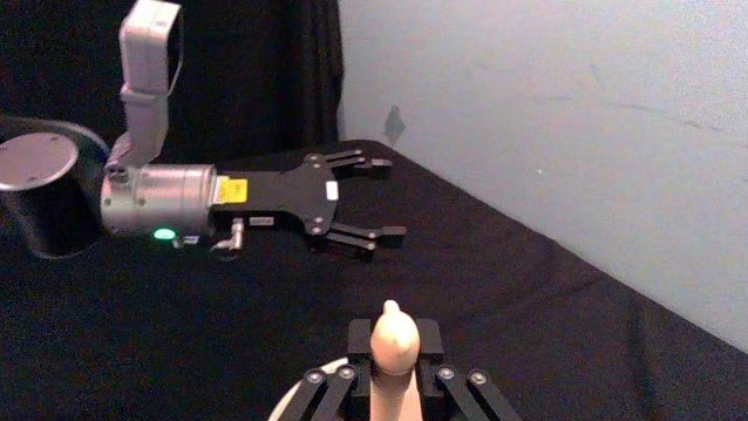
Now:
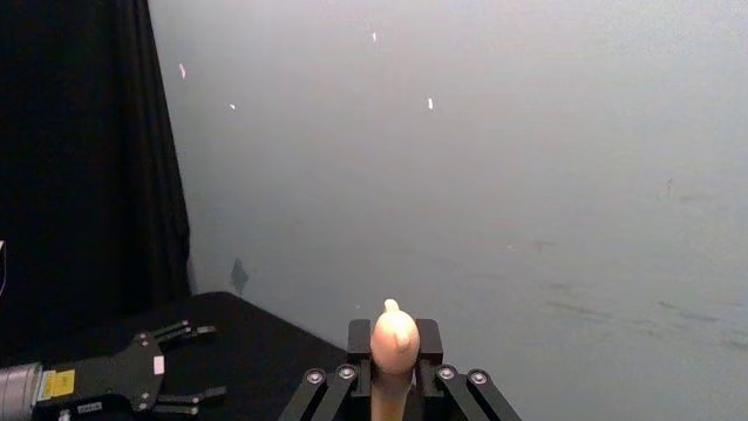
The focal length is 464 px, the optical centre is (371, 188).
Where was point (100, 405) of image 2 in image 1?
[272, 220]
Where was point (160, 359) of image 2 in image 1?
[333, 185]
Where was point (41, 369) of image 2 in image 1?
[215, 173]
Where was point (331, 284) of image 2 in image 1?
[508, 142]
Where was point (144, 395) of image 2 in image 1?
[318, 219]
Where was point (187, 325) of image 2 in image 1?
[360, 154]
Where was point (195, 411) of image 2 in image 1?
[371, 246]
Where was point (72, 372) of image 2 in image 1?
[244, 181]
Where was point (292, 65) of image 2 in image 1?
out of view
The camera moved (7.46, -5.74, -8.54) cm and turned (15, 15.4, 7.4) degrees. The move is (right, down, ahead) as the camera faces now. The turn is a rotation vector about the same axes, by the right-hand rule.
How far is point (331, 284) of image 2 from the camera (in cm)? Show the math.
Same point in image 1: (508, 142)
Lens distortion: small
With the camera's turn undone = (508, 142) rotated by (-15, -15.4, -7.4) degrees = (381, 255)
Disparity in x = 381 - 331 = 50 px
Pixels from centre = 381 - 371 = 10 px
Depth = (focal length * move right - pixels from centre * move ahead) / disparity = (464 * 7.46 - 10 * (-8.54)) / 50 = (3461.44 - (-85.4)) / 50 = 3546.84 / 50 = 70.9 cm
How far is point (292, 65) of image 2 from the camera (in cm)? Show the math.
Same point in image 1: out of view, so can't triangulate
Depth ≈ 67.7 cm
